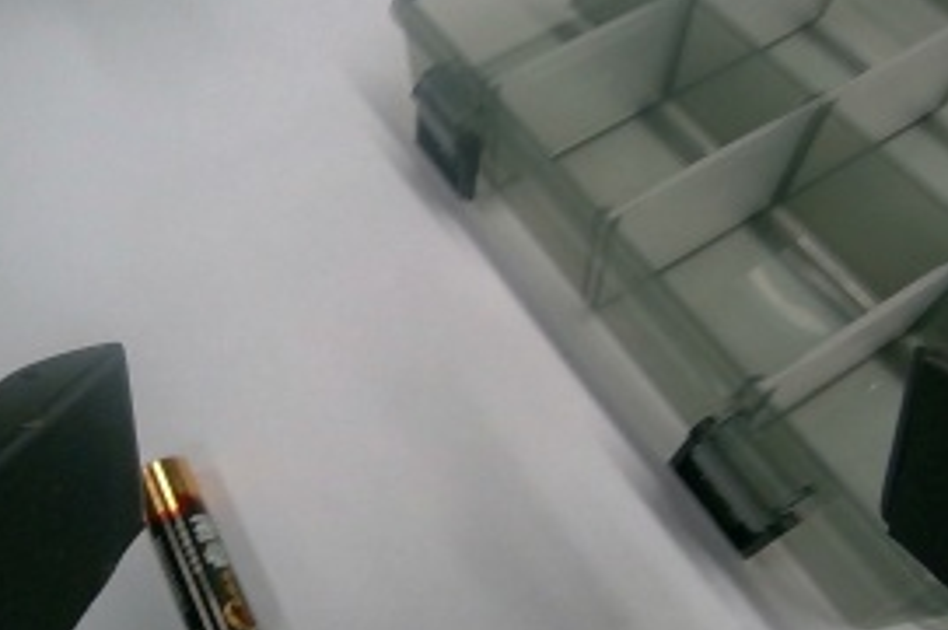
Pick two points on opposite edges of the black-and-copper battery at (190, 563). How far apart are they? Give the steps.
Actual span ≈ 1.3 cm
Endpoints: (169, 572), (224, 550)
Apparent span = sqrt((224 - 169)^2 + (572 - 550)^2) = 59 px
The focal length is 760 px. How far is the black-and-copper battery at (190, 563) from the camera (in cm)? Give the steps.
Distance = focal length * actual span / apparent span = 760 * 1.3 / 59 = 16.7 cm
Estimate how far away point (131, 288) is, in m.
0.221
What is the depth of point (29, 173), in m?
0.245
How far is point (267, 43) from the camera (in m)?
0.263
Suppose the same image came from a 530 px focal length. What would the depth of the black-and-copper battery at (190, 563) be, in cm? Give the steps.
Distance = focal length * actual span / apparent span = 530 * 1.3 / 59 = 11.7 cm
